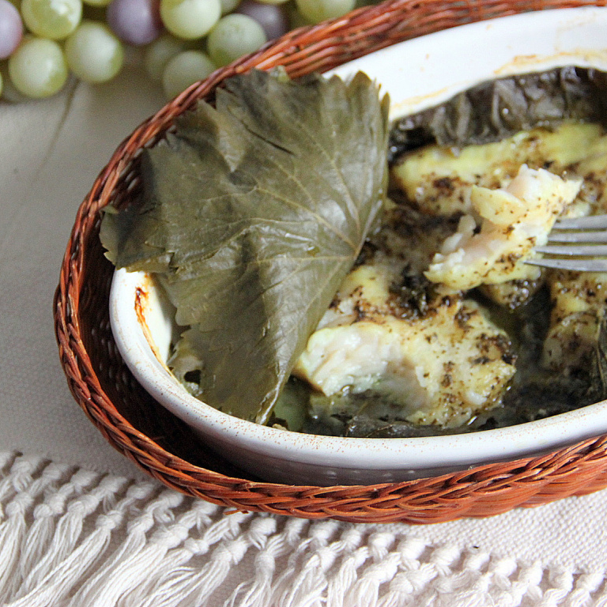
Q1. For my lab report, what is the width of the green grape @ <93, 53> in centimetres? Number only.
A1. 2.2

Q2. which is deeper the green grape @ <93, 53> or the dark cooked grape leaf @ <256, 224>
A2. green grape

